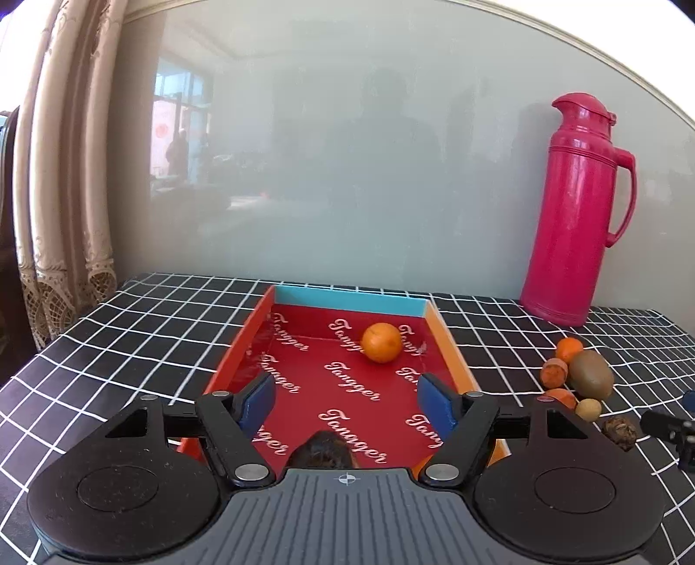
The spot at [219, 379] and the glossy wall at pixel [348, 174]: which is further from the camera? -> glossy wall at pixel [348, 174]
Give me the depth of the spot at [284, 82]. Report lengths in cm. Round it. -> 43
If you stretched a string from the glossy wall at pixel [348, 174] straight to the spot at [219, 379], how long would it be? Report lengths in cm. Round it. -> 40
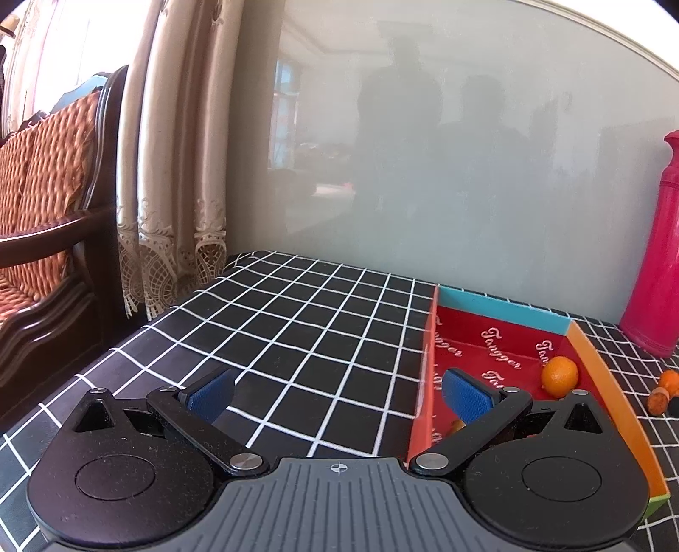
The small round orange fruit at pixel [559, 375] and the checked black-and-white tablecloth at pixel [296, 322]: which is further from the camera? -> checked black-and-white tablecloth
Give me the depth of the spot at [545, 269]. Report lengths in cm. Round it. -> 45
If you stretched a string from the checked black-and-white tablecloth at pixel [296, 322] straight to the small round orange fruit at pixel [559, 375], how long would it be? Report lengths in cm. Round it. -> 27
